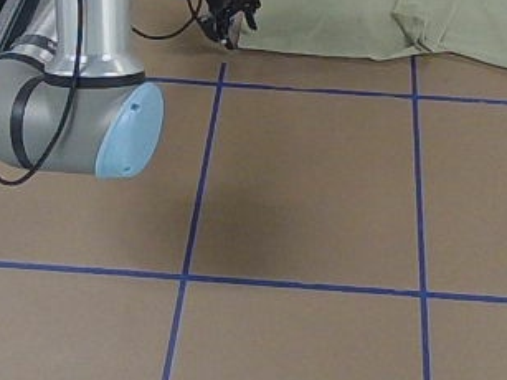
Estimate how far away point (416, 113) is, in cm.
121.4
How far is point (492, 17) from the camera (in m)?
1.36
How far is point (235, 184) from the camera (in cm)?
112.2
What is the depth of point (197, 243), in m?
1.06
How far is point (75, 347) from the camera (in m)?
0.96
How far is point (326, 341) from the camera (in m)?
0.96
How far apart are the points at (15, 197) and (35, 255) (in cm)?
12.6
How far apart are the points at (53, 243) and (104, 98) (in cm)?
48.4
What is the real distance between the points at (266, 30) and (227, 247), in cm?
49.8
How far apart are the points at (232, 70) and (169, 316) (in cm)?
50.9
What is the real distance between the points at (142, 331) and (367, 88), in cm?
62.0
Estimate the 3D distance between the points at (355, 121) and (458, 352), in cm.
45.4
